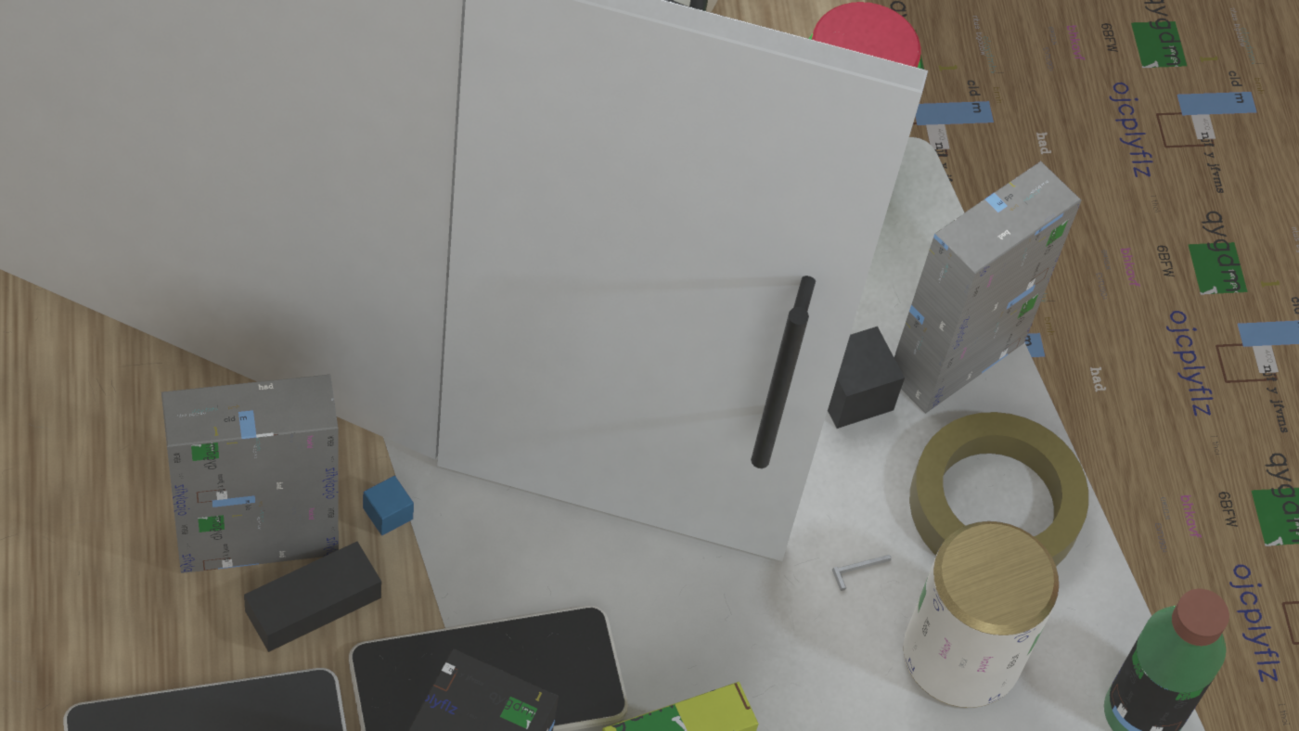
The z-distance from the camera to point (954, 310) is 5 feet.
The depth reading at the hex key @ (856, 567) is 6 feet.
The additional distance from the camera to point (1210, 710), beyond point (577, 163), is 4 feet.
